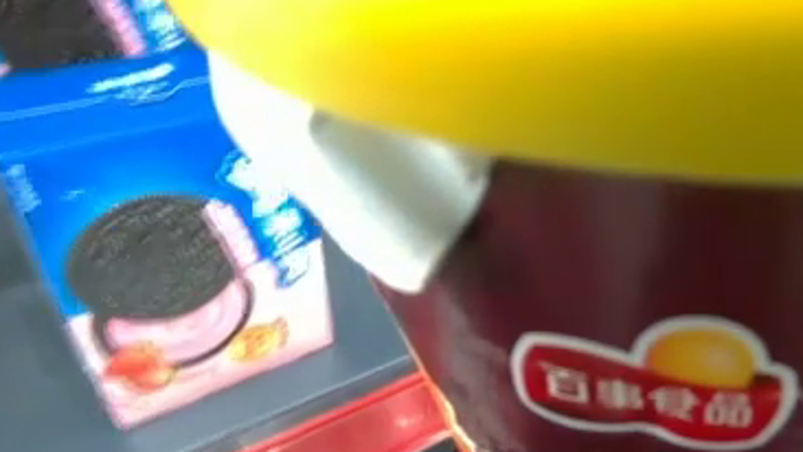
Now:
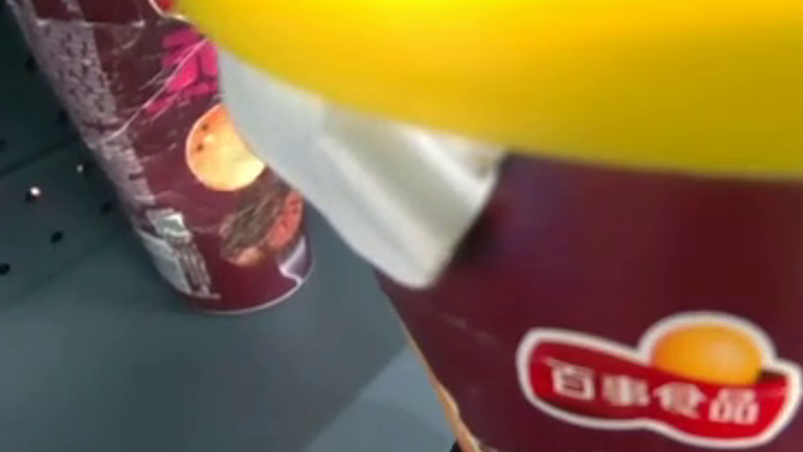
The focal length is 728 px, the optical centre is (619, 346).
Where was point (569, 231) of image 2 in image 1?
on the gripper
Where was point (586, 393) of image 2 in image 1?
on the gripper
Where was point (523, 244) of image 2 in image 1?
on the gripper
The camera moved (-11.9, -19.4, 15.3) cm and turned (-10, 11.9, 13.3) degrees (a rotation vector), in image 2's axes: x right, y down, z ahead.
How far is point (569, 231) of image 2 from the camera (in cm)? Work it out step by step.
Same point in image 1: it moves with the camera, so can't triangulate
Depth by eye ≈ 3.7 cm
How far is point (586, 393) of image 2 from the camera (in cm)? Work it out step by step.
Same point in image 1: it moves with the camera, so can't triangulate
Depth by eye ≈ 4.5 cm
